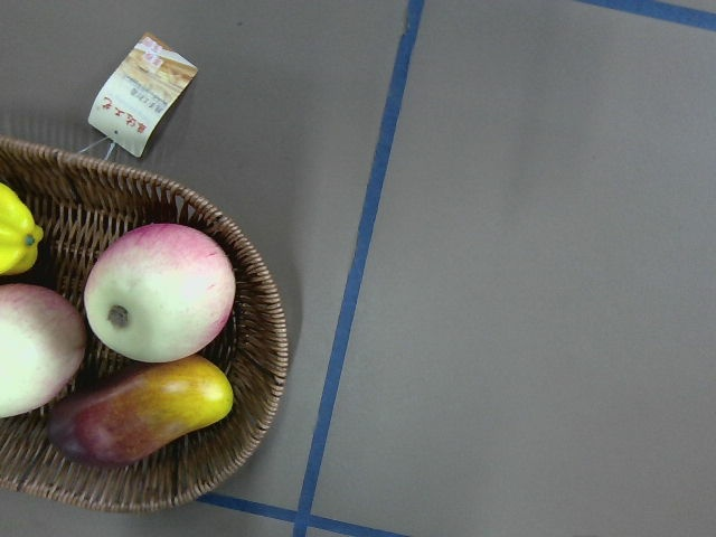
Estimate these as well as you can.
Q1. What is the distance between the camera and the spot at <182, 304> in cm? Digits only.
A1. 28.4

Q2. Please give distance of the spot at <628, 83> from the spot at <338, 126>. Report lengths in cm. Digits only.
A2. 18.8

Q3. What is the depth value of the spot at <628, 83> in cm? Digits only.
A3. 33.0

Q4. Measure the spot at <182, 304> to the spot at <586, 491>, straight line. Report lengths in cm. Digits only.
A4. 31.0

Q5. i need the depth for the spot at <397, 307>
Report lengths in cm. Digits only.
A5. 35.9

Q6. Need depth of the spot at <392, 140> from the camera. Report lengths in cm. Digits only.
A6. 34.3

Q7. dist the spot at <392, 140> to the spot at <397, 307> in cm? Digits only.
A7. 11.3

